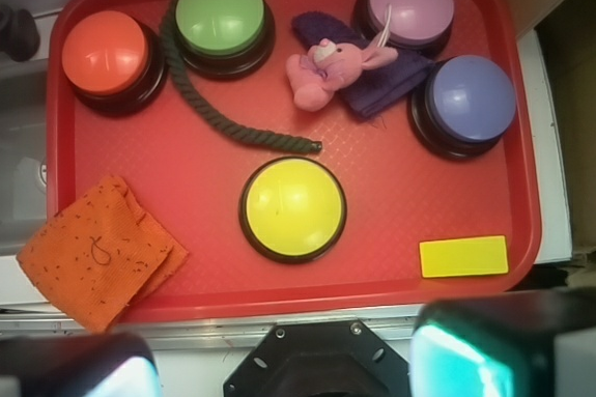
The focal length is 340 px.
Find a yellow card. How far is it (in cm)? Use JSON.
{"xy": [464, 257], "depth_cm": 27.8}
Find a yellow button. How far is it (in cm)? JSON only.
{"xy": [292, 208], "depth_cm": 25.3}
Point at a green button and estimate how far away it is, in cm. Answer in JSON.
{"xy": [222, 15], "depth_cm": 25.8}
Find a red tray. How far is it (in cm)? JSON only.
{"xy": [391, 217], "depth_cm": 28.7}
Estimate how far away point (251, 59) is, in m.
0.277
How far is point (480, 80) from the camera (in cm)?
26.3
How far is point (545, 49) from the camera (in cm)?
30.1
